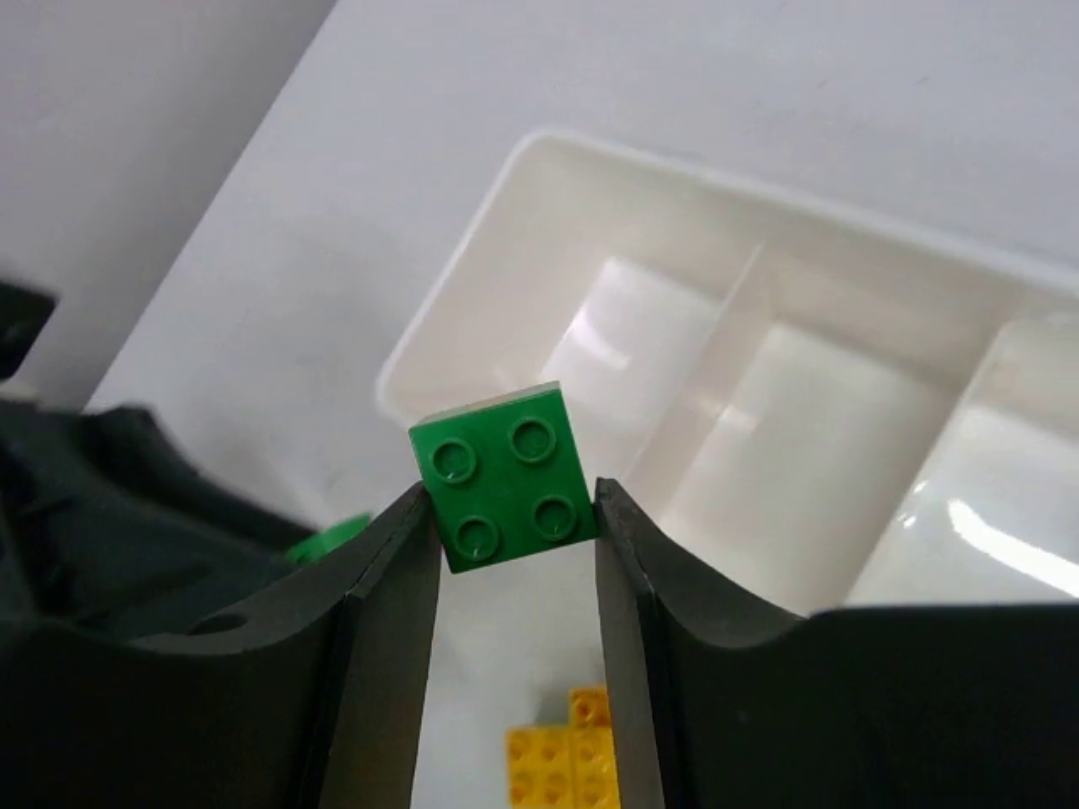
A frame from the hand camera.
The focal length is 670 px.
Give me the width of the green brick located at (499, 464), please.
2.9 centimetres
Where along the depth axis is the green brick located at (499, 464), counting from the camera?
12.9 centimetres
